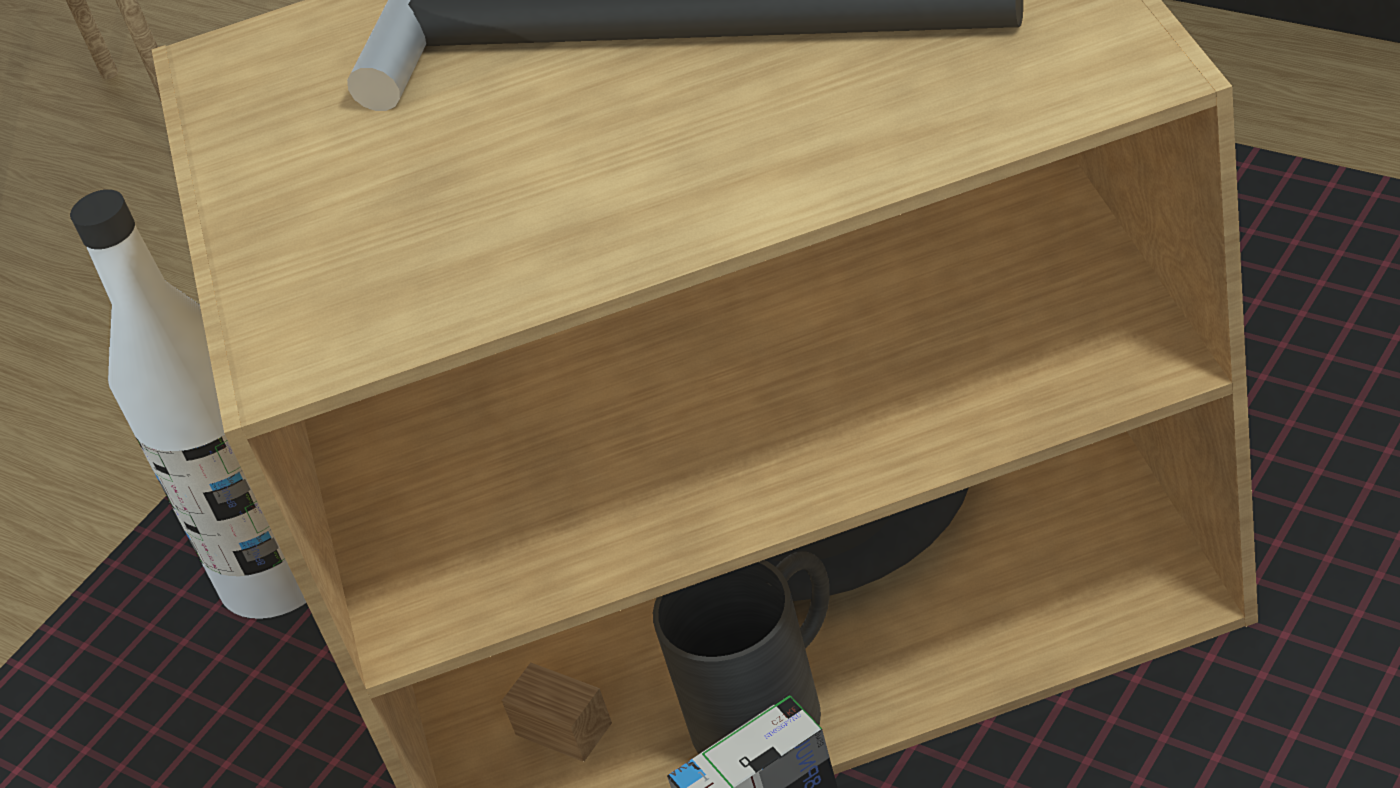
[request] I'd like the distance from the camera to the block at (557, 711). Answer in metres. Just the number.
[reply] 1.27
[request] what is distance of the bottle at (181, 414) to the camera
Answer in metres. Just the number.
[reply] 1.30
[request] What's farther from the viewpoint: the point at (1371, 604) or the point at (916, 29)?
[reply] point at (1371, 604)
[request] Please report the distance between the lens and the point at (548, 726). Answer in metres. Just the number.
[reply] 1.28
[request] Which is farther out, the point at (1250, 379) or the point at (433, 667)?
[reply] point at (1250, 379)
